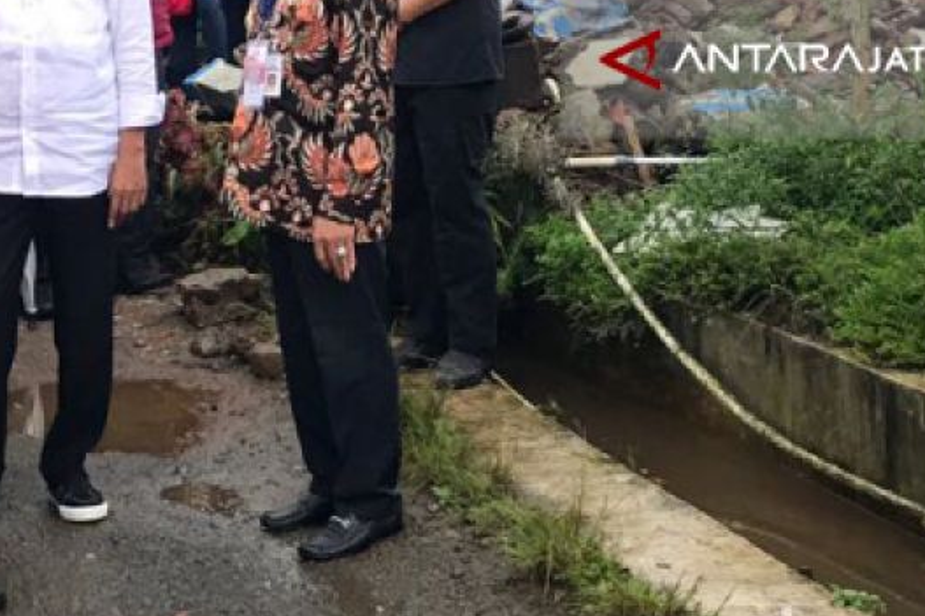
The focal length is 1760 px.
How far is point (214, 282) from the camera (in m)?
7.250
